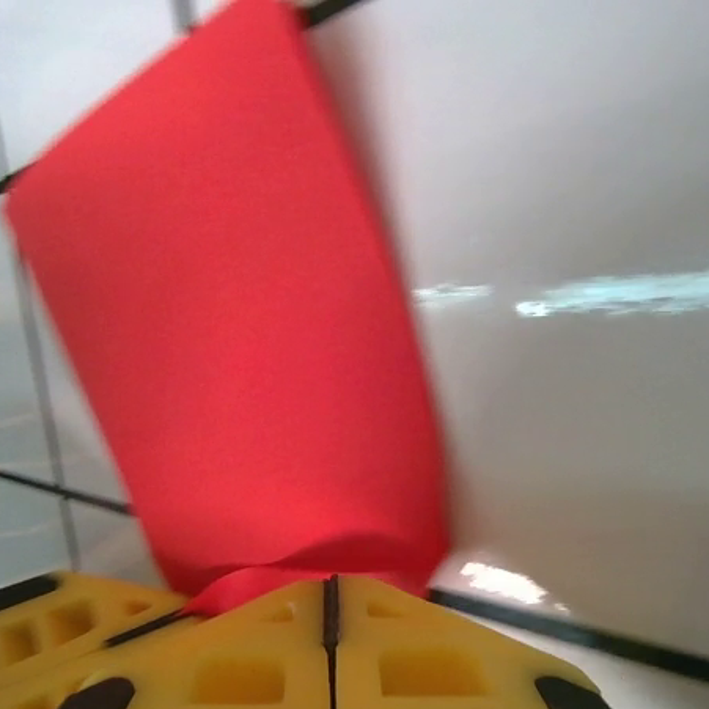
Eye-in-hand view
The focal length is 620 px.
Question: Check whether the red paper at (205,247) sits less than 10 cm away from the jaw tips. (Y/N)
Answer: Y

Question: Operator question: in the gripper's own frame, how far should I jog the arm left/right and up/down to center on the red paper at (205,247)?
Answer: left by 2.5 cm, then up by 4.2 cm

